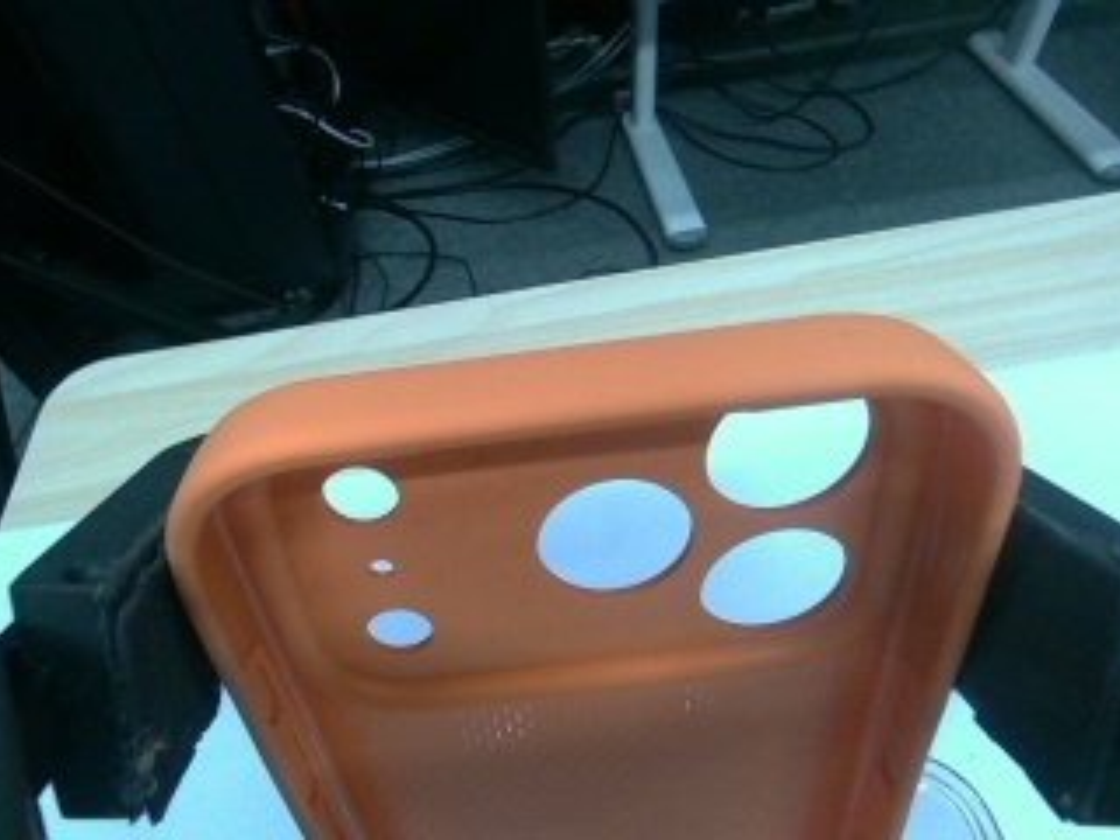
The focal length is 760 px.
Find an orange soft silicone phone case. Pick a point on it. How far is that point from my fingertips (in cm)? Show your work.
Where the fingertips would meet: at (568, 470), depth ≈ 11.4 cm
Orange soft silicone phone case: at (558, 642), depth ≈ 8.7 cm
Forward = object depth - fingertip depth = 8.7 - 11.4 = -2.7 cm
Right of the fingertips ≈ -0.3 cm
Down from the fingertips ≈ 1.8 cm
Straight-line distance = √(forward² + right² + down²) = √((-2.7)² + (-0.3)² + 1.8²) = 3.3 cm
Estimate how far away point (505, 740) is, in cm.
9.5
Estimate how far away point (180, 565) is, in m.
0.069
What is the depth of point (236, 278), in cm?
120.5
